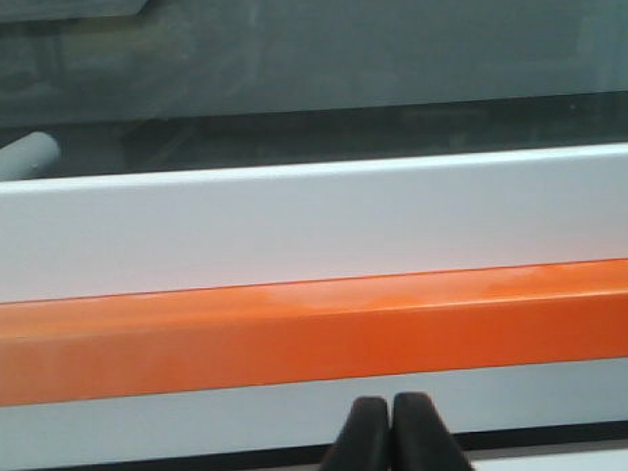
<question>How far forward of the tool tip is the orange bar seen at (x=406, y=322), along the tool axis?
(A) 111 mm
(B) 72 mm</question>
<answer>(B)</answer>
